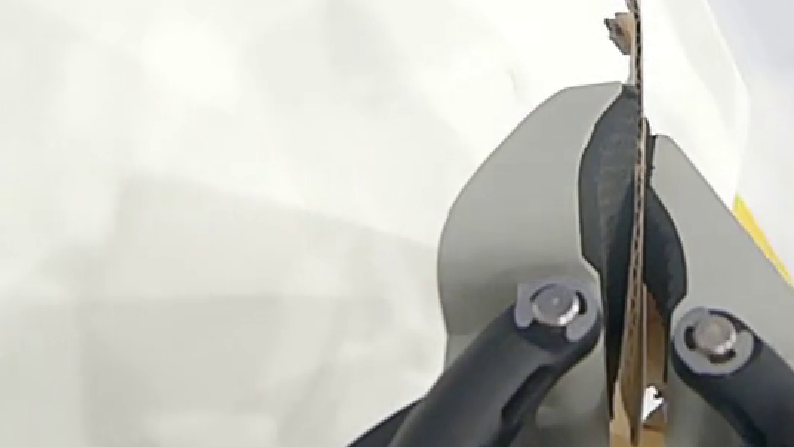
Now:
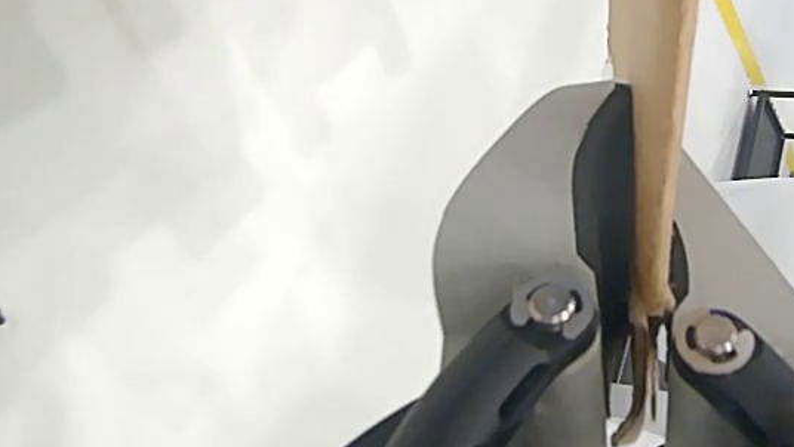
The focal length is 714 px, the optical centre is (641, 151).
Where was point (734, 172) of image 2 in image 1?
out of view
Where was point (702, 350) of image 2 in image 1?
on the gripper
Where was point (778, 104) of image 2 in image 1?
out of view
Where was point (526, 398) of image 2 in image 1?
on the gripper
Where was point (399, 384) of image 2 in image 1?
out of view
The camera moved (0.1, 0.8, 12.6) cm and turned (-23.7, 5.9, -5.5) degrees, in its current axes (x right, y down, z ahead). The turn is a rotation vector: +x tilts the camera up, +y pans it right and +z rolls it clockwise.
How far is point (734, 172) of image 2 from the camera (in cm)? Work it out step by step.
Same point in image 1: out of view, so can't triangulate
Depth by eye ≈ 253.6 cm
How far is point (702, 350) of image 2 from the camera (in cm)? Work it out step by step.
Same point in image 1: it moves with the camera, so can't triangulate
Depth by eye ≈ 8.7 cm
